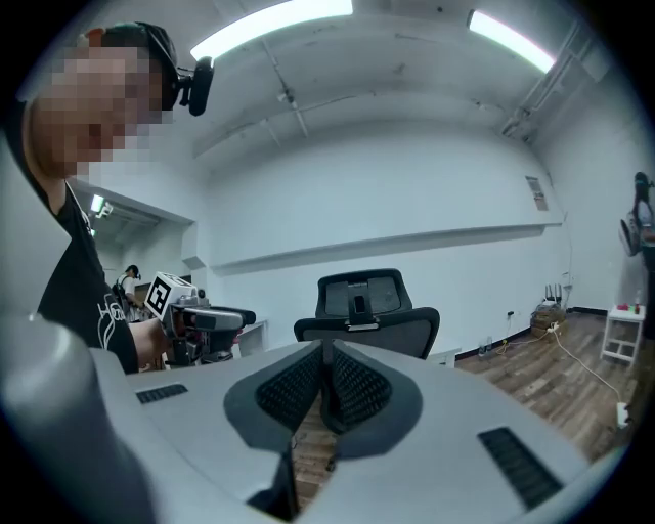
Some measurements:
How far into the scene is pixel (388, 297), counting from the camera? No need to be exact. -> 0.50 meters, roughly.
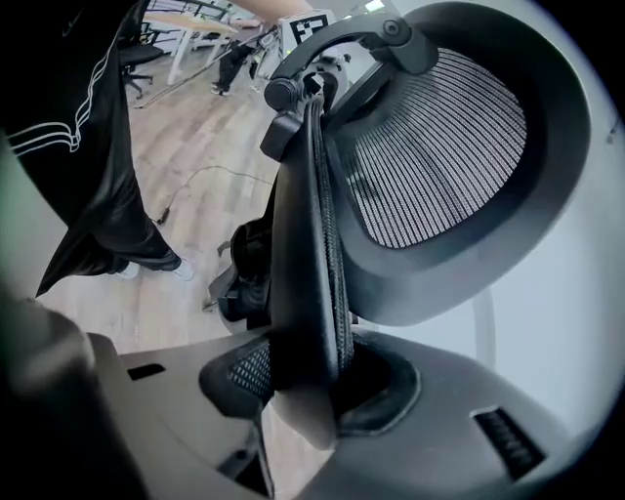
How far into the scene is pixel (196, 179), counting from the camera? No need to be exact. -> 0.88 meters, roughly.
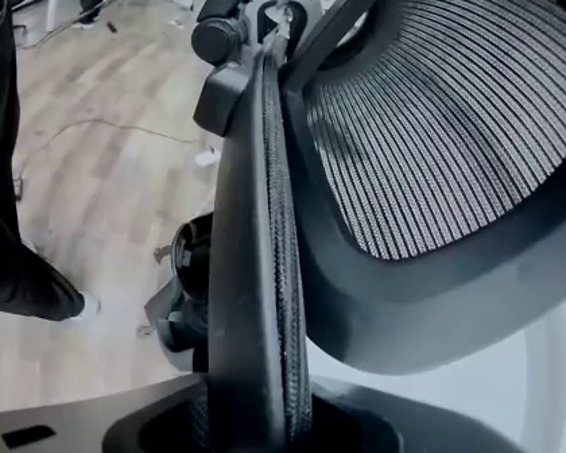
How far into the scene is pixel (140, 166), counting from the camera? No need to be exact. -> 1.05 meters, roughly.
